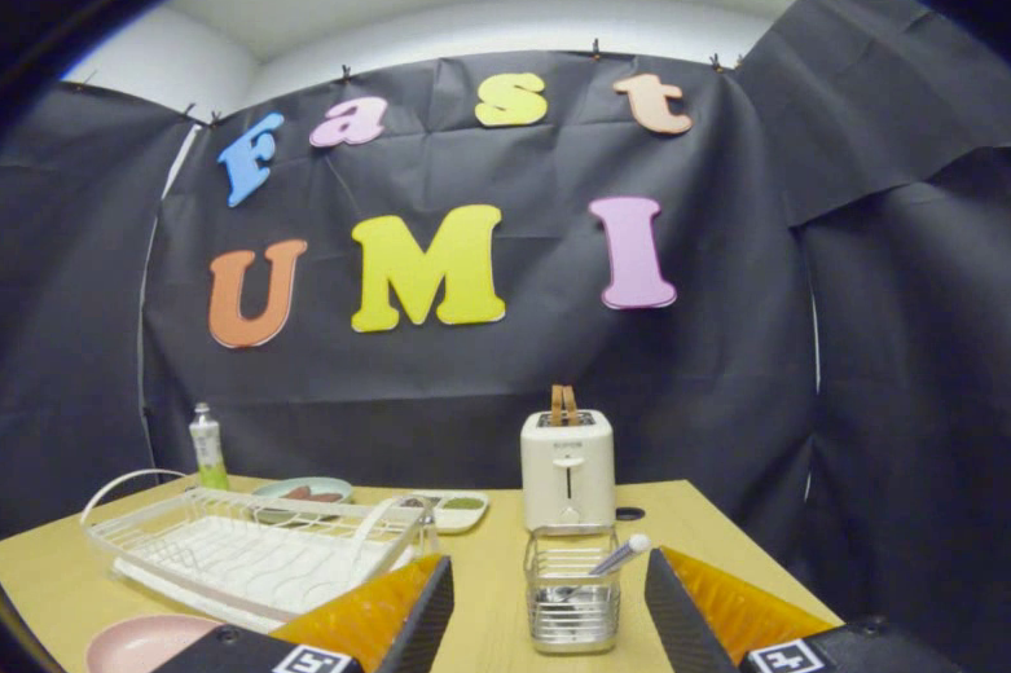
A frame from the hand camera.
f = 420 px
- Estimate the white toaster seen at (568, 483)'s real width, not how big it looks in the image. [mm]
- Close to 116 mm.
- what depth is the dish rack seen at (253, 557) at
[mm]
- 366 mm or so.
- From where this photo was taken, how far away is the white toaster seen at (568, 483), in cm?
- Its depth is about 51.7 cm.
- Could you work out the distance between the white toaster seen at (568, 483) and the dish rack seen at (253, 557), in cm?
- About 41.9 cm apart.
